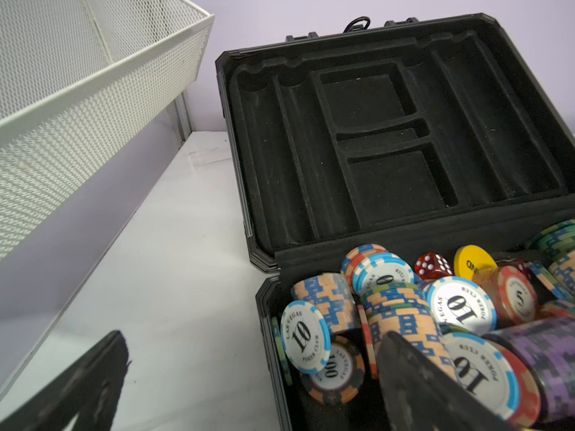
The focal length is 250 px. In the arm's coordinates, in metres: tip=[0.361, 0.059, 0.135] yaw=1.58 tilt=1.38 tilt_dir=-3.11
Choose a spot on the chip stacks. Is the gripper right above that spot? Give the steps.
Chip stacks: pixel (398, 311)
Where the gripper would land: (272, 416)
Error right in the picture ~ 0.080 m
Error up in the picture ~ 0.040 m
Picture right, in the arm's axes = (cos(yaw), sin(yaw)) = (cos(1.58), sin(1.58)) = (-0.009, 1.000)
Picture up, in the arm's axes = (-sin(yaw), cos(yaw)) = (-1.000, -0.009)
Move = error right * picture right + error up * picture up = 0.080 * (-0.009, 1.000) + 0.040 * (-1.000, -0.009) = (-0.041, 0.080) m
Target = tip + move = (0.361, 0.059) + (-0.041, 0.080) = (0.320, 0.139) m
Distance to move = sqrt((-0.041)**2 + 0.080**2) = 0.090 m
Lined up (within 0.02 m)? 0.090 >= 0.02, so no
